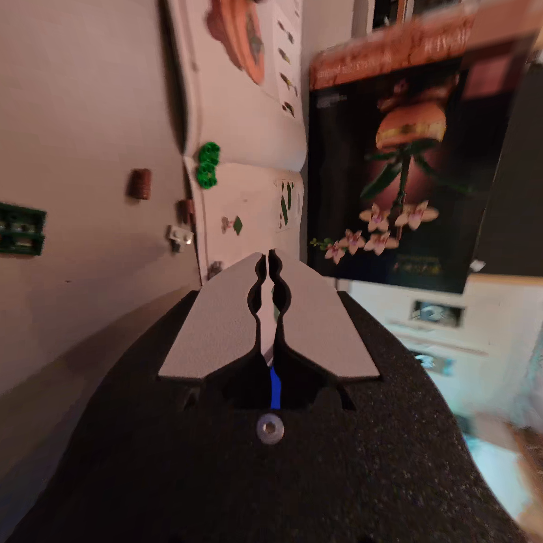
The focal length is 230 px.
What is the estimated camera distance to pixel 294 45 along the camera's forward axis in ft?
0.748

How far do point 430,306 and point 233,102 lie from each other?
16.406ft

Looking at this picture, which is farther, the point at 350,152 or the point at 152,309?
the point at 350,152

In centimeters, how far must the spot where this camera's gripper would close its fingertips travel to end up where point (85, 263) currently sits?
9.1

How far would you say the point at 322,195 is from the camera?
0.997ft

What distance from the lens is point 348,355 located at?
0.069m

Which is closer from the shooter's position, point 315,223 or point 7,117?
point 7,117

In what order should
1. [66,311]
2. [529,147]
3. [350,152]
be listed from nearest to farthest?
1. [66,311]
2. [350,152]
3. [529,147]

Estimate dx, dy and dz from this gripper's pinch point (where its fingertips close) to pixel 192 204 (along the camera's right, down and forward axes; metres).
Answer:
(-0.046, -0.030, -0.006)

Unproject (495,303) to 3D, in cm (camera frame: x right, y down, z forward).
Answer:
(358.4, 50.6, 365.2)

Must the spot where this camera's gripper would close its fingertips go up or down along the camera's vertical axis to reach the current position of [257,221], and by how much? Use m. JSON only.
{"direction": "up", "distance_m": 0.036}

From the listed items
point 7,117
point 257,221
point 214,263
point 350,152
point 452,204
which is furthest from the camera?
point 350,152

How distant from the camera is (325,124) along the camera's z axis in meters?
0.275

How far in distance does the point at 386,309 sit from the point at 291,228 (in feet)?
15.824

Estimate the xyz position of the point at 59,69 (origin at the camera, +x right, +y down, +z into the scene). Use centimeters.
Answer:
(-7.7, -7.4, 8.3)

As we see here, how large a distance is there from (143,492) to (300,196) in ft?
0.916

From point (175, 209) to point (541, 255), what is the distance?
48.1cm

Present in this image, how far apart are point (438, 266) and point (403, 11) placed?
1.792m

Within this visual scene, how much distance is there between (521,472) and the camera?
3533 millimetres

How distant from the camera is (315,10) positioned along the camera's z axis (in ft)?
0.845

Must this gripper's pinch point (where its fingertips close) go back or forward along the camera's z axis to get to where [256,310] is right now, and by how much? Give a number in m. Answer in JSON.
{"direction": "back", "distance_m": 0.041}

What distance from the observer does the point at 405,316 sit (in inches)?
172.13

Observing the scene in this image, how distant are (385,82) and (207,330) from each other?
303mm

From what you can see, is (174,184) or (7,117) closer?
(7,117)

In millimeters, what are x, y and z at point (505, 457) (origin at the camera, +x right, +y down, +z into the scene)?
(3858, 3065, 3756)

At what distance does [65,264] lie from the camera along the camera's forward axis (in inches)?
3.66

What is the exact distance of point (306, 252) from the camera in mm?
341
